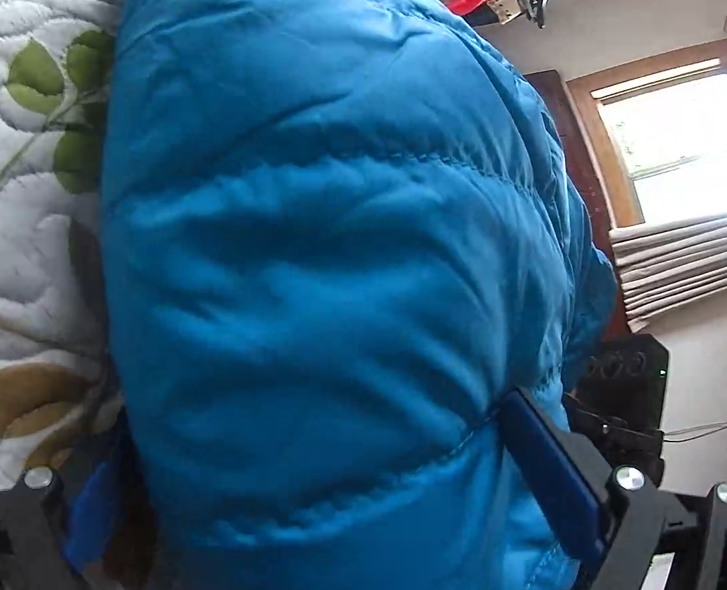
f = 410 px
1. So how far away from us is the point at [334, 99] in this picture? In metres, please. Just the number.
0.076
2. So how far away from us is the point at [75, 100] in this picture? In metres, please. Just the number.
0.096
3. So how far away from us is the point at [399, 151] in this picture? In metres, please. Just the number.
0.080
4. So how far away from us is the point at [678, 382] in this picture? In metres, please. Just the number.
1.833
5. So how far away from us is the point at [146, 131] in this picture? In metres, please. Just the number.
0.077
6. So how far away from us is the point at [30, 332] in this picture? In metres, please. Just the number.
0.078
